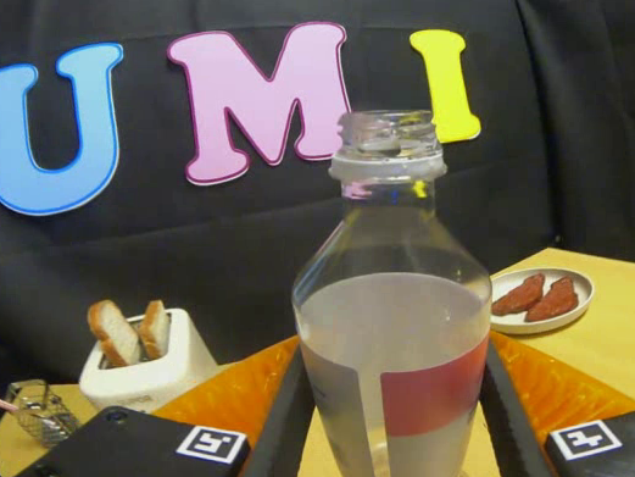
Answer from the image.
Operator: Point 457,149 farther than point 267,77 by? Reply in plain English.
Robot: Close to 17.1 centimetres.
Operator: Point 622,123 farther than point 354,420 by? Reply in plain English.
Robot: Close to 63.8 centimetres.
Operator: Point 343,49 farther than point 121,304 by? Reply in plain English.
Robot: Close to 9.1 centimetres.
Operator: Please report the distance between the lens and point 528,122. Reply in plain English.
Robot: It's 89.3 centimetres away.
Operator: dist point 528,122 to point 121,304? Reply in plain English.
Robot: Around 103.2 centimetres.
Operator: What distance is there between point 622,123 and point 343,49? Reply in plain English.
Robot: Roughly 73.7 centimetres.
